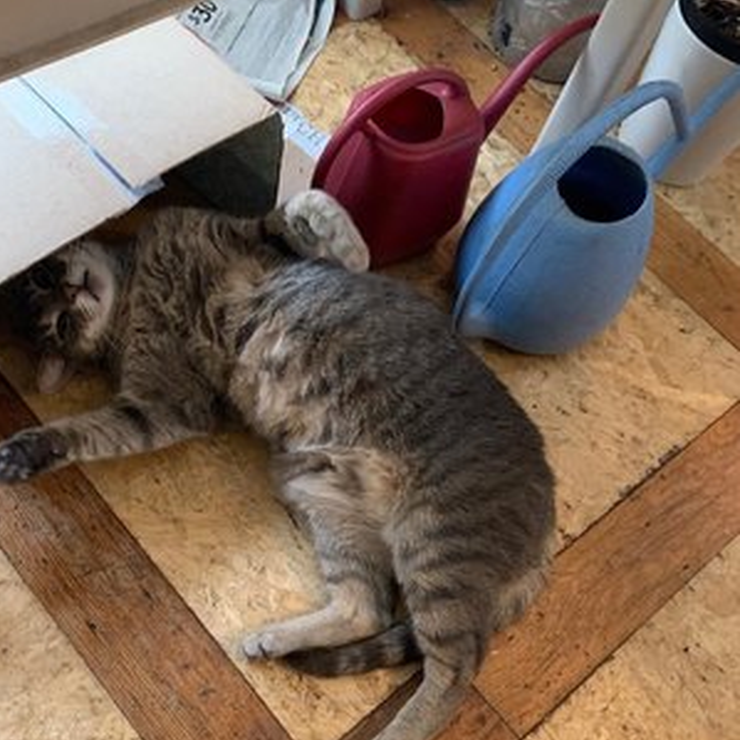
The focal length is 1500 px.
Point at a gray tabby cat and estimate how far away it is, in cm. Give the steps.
Position in the image: (327, 429)
Endpoints: (85, 241), (516, 617)
Span in pixels = sqrt((516 - 85)^2 + (617 - 241)^2) = 572 px
True span: about 45.5 cm
Distance from the camera = focal length * true span / span in pixels = 1500 * 45.5 / 572 = 119.3 cm
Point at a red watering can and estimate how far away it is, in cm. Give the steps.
Position in the image: (417, 152)
Endpoints: (352, 216), (597, 16)
Span in pixels = sqrt((597 - 352)^2 + (216 - 16)^2) = 316 px
True span: about 27.1 cm
Distance from the camera = focal length * true span / span in pixels = 1500 * 27.1 / 316 = 128.6 cm
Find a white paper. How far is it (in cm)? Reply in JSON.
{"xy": [271, 25], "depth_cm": 150.8}
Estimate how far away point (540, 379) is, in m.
1.338
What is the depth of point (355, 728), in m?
1.152
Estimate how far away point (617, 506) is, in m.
1.278
